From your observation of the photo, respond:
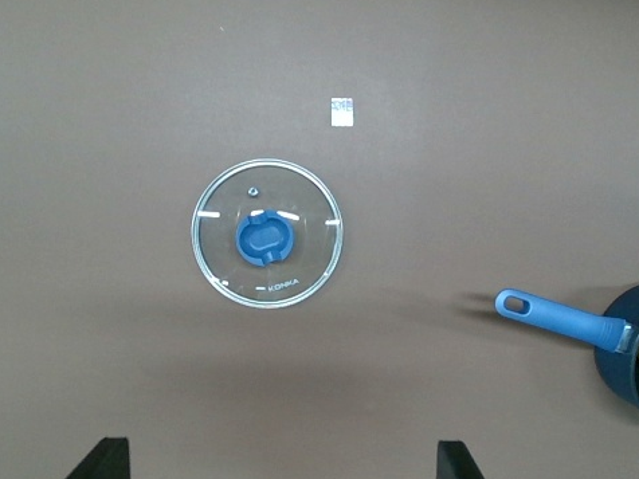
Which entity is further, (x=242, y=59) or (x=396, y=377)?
(x=396, y=377)

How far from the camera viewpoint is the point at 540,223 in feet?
2.023

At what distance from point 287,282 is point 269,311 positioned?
0.042 metres

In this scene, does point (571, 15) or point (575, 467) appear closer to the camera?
point (571, 15)

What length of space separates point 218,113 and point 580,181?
1.407ft

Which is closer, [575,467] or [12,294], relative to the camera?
[12,294]

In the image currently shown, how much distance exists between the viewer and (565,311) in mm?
536

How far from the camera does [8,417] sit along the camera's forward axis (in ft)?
1.981

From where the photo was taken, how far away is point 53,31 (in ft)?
1.854

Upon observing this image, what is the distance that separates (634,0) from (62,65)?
646 millimetres

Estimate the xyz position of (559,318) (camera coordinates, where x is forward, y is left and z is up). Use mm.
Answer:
(532, -247, -82)

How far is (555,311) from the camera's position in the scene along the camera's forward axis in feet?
1.741

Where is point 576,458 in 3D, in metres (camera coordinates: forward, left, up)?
(0.649, -0.327, -0.278)

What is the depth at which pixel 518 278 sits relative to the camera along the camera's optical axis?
622 mm

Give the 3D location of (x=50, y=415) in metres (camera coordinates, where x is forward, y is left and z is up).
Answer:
(0.606, 0.319, -0.209)

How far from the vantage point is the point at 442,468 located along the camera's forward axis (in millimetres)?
140

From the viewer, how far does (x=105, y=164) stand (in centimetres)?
58.2

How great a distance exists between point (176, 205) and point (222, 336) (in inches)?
6.30

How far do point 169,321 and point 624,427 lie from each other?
1.909ft

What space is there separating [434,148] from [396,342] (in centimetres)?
23.3

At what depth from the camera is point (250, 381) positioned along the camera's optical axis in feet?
2.020
